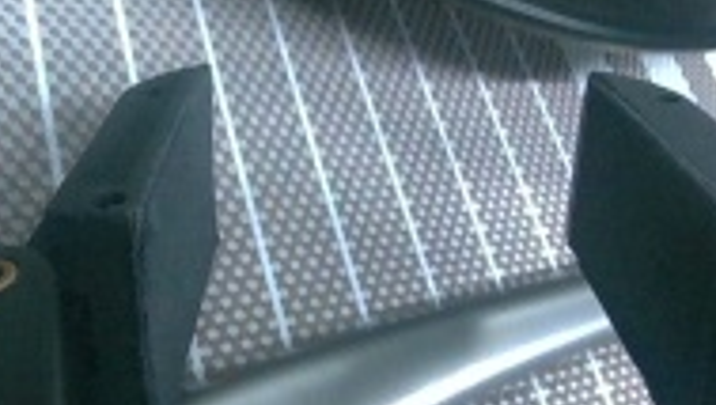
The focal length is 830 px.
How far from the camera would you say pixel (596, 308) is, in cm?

13.7 cm

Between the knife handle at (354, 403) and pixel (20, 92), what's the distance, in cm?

5.9 cm

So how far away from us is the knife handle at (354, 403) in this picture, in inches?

4.3 in

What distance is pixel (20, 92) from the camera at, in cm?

10.5 cm

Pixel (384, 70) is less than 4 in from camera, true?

no

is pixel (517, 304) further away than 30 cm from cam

no

